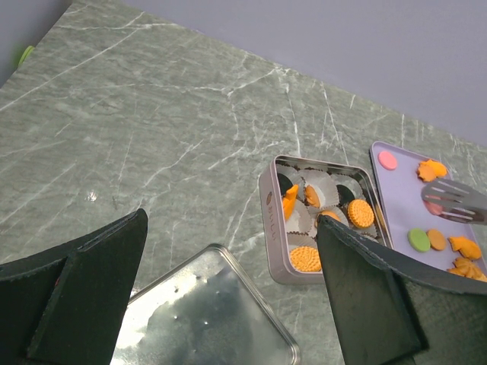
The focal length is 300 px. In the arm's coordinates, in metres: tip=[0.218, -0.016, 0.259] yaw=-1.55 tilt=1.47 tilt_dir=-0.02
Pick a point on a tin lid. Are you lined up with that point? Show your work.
Tin lid: pixel (202, 315)
Going straight down, the gripper lands at: (161, 309)
Gap right in the picture ≈ 0.050 m
Gap up in the picture ≈ -0.003 m
Picture right, in the arm's axes = (cos(yaw), sin(yaw)) = (cos(-1.55), sin(-1.55)) = (0.021, -1.000)
Picture up, in the arm's axes = (-sin(yaw), cos(yaw)) = (1.000, 0.021)
Move = gap right * picture right + gap up * picture up = 0.050 * (0.021, -1.000) + (-0.003) * (1.000, 0.021) = (-0.002, -0.050) m
New position = tip + move = (0.218, -0.016) + (-0.002, -0.050) = (0.216, -0.066) m
Distance to move = sqrt((-0.002)^2 + (-0.050)^2) = 0.050 m
Lined up (within 0.02 m)? 0.050 >= 0.02, so no
